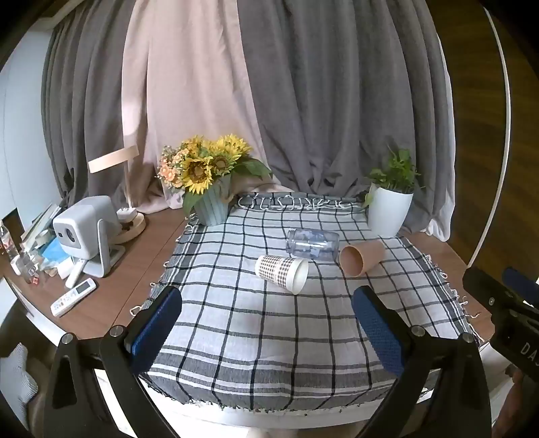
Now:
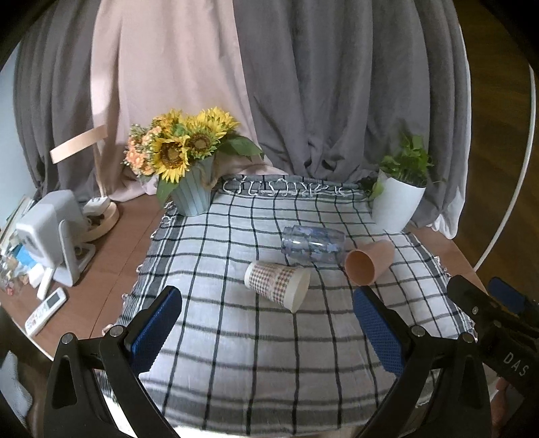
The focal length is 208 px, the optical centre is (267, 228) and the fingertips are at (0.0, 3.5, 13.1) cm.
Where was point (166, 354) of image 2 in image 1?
[187, 326]
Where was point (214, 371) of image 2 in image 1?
[226, 338]
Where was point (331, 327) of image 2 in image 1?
[326, 307]
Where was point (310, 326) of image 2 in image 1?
[309, 306]
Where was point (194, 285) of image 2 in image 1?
[214, 275]
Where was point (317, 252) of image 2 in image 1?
[316, 249]
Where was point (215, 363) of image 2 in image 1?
[228, 332]
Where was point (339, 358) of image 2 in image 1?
[333, 331]
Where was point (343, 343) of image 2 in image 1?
[337, 320]
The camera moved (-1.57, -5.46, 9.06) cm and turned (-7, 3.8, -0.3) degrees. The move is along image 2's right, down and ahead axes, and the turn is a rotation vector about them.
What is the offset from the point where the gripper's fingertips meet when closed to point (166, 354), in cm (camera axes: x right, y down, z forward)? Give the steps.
In image 1: (187, 326)
Lens distortion: too large to triangulate
Depth ~ 24.4 cm
Right of the camera ~ -15.2 cm
Down from the camera ~ 19.1 cm
From the fingertips = (right, down, depth) - fingertips = (-15.2, 19.1, 24.4) - (0.0, 3.5, 13.1) = (-15.2, 15.6, 11.3) cm
Would closing now pinch that exact spot? no
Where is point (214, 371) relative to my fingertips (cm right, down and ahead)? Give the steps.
In image 1: (226, 338)
Lens distortion: too large to triangulate
Depth ~ 23.5 cm
Right of the camera ~ -7.5 cm
Down from the camera ~ 20.1 cm
From the fingertips = (right, down, depth) - fingertips = (-7.5, 20.1, 23.5) - (0.0, 3.5, 13.1) = (-7.5, 16.6, 10.4) cm
Would closing now pinch that exact spot? no
